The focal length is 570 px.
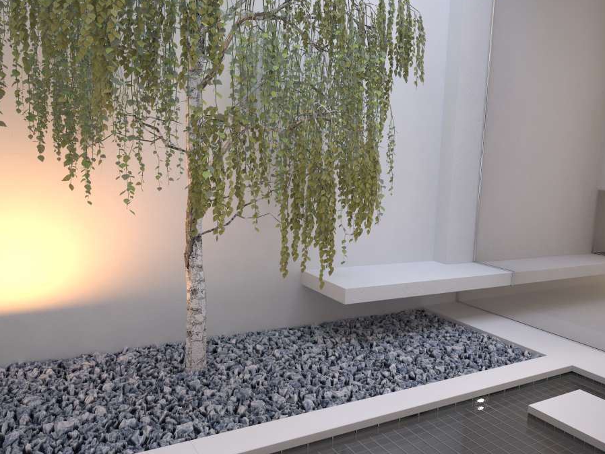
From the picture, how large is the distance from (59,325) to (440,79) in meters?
3.07

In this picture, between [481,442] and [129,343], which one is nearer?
[481,442]

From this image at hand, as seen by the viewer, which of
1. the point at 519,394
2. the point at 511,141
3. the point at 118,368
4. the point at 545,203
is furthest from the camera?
the point at 511,141

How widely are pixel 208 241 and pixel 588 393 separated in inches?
101

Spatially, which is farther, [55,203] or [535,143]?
[535,143]

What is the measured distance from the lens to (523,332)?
3.88 metres

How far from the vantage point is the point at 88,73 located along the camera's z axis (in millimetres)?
2386

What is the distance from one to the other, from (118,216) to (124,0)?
1815 mm

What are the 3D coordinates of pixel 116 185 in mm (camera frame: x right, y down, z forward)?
(-1038, -232, 3760)

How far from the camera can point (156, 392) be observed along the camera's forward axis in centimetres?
322

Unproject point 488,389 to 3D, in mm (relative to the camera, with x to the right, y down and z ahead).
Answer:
(992, 885, 2907)

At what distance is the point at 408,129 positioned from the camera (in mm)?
4469

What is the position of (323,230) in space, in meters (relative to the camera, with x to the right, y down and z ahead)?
(0.09, 0.02, 2.69)

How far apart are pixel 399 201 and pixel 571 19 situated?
6.01 ft

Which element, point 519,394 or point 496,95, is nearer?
point 519,394

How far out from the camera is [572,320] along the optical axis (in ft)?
11.9

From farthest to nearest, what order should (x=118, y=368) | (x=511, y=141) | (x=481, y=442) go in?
(x=511, y=141) → (x=118, y=368) → (x=481, y=442)

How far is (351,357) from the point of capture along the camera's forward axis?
3.56 metres

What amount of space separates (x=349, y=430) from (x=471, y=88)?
2.96 metres

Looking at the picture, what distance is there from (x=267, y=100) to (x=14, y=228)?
182cm

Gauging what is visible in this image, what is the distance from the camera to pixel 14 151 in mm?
3565

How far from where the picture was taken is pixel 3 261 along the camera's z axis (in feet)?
11.8

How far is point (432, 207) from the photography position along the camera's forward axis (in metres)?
4.64
